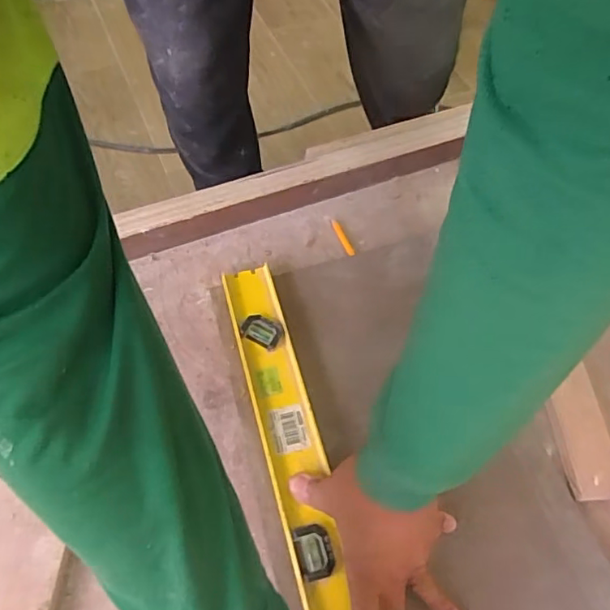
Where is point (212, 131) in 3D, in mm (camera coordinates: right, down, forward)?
(-120, -228, 699)

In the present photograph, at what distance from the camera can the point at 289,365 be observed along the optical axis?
547 mm

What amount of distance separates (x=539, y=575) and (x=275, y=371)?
0.301m

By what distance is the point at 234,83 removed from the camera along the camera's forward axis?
26.06 inches

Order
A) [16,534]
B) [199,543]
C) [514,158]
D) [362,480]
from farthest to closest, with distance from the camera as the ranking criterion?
1. [16,534]
2. [362,480]
3. [199,543]
4. [514,158]

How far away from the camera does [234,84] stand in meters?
0.661

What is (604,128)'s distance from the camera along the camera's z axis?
17.0 cm

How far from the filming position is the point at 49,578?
1.434 ft

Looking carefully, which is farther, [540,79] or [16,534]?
[16,534]

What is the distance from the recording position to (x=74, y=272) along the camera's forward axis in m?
0.226

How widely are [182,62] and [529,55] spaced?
49.0cm

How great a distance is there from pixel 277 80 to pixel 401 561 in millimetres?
1310

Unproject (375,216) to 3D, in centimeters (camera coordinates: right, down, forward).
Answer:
(9.0, -11.2, 67.6)

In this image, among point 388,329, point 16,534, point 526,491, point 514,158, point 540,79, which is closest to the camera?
point 540,79

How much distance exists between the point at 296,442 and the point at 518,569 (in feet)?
0.742

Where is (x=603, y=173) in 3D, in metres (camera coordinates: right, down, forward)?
(0.100, -0.044, 0.178)

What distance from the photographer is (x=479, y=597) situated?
46.3 centimetres

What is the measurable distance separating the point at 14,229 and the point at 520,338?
20.7 centimetres

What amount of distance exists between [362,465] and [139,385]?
187mm

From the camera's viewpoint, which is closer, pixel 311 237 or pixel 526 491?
pixel 526 491

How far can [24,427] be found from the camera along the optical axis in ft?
0.748

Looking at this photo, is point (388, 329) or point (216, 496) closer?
point (216, 496)

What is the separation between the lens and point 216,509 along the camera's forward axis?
0.928ft
